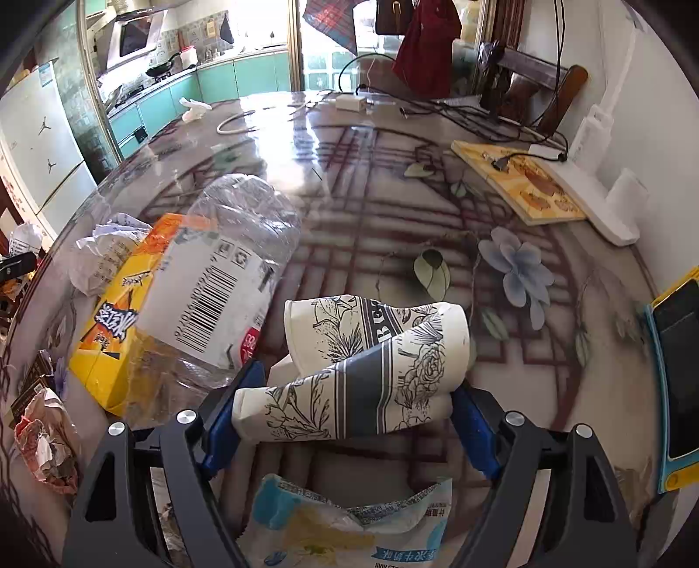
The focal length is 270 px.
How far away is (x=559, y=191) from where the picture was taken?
0.817ft

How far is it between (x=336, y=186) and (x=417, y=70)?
784 mm

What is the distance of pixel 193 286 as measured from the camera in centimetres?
9.3

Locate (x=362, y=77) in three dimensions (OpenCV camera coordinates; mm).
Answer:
(46, -802, 756)

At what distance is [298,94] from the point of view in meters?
0.425

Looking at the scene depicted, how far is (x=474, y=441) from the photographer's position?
0.232ft

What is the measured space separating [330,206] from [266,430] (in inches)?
7.06

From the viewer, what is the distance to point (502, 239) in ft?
0.652

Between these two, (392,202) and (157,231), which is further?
(392,202)

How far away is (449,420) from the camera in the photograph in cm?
12.4

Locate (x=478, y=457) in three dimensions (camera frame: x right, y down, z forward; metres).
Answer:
(0.040, 0.051, 0.066)

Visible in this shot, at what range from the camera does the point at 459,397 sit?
0.086m

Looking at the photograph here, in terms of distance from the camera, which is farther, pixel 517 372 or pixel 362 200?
pixel 362 200

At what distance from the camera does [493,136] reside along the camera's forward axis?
1.101 ft

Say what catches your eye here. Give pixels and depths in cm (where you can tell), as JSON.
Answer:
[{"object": "yellow-orange drink carton", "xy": [117, 318]}, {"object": "light-blue snack bag", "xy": [349, 524], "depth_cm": 7.8}]

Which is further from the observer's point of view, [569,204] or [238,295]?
[569,204]

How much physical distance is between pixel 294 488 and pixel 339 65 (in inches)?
44.59

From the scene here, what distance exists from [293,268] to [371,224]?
70mm
